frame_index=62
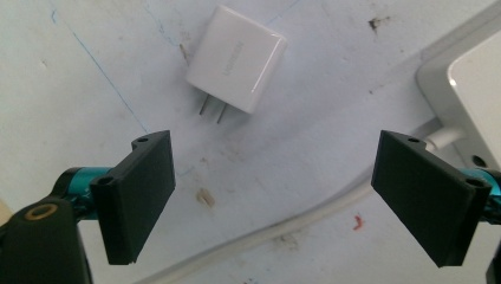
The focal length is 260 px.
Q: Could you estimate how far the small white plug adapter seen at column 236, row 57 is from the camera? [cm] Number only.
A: 14.7
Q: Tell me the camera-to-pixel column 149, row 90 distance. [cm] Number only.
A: 18.0
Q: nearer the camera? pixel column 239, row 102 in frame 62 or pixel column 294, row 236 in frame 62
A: pixel column 239, row 102 in frame 62
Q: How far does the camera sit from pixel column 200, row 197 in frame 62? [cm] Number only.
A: 19.0
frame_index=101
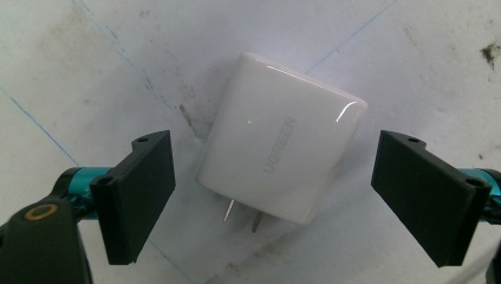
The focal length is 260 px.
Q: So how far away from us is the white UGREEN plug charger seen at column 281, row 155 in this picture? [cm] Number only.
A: 8.6
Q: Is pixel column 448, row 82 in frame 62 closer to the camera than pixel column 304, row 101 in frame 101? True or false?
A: false
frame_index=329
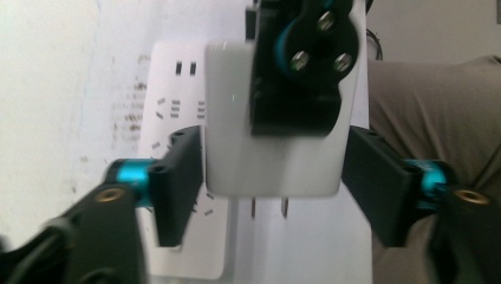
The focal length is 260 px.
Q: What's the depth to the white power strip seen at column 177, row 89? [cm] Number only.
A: 24.1
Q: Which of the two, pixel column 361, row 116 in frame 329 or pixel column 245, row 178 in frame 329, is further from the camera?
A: pixel column 361, row 116 in frame 329
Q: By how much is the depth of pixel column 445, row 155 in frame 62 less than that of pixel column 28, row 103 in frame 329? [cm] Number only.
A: 10.5
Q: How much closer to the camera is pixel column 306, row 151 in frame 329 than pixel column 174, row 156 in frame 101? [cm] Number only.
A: 2.7
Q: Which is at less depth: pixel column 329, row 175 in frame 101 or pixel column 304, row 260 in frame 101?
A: pixel column 329, row 175 in frame 101
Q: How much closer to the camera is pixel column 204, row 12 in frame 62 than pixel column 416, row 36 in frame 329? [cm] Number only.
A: 84.1
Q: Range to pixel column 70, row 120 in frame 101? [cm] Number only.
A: 11.5
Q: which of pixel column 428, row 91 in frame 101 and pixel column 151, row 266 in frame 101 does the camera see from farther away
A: pixel column 151, row 266 in frame 101
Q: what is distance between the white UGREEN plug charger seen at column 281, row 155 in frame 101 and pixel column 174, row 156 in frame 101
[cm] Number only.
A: 5.4
